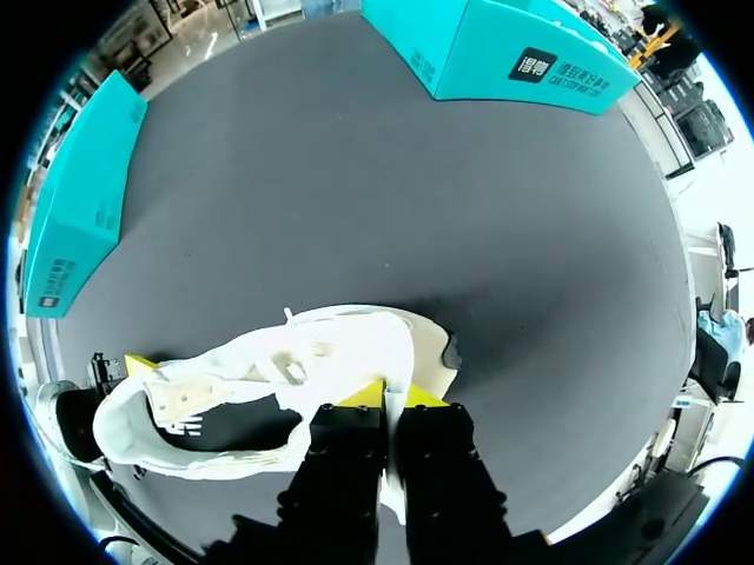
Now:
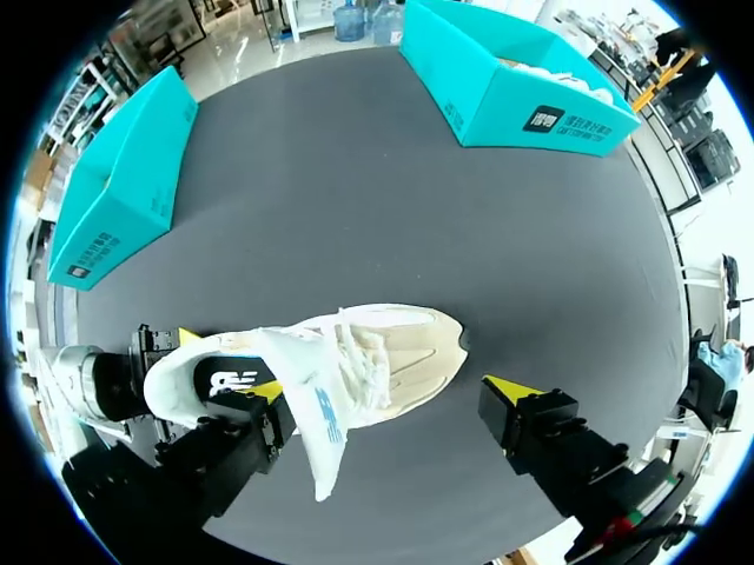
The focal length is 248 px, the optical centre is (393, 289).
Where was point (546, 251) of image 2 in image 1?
[548, 220]
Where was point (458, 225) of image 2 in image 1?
[436, 193]
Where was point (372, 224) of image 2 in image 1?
[324, 202]
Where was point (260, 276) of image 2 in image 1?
[202, 283]
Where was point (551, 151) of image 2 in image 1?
[543, 105]
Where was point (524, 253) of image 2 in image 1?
[523, 224]
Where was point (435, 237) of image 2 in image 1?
[406, 210]
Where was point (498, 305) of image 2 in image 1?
[495, 292]
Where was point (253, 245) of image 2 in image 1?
[193, 248]
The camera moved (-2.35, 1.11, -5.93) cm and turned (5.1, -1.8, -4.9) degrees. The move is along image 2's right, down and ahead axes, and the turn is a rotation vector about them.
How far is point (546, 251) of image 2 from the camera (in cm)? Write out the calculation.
Match in image 1: (548, 220)
Lens distortion: too large to triangulate
Estimated depth ≈ 27.1 cm
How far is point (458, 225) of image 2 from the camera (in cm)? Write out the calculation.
Match in image 1: (436, 193)
Lens distortion: small
With the camera's turn undone = (436, 193) rotated by (-5.1, 1.8, 4.9) degrees = (450, 221)
Shift in x = 450 - 458 = -8 px, too small to triangulate
Estimated depth ≈ 26.5 cm
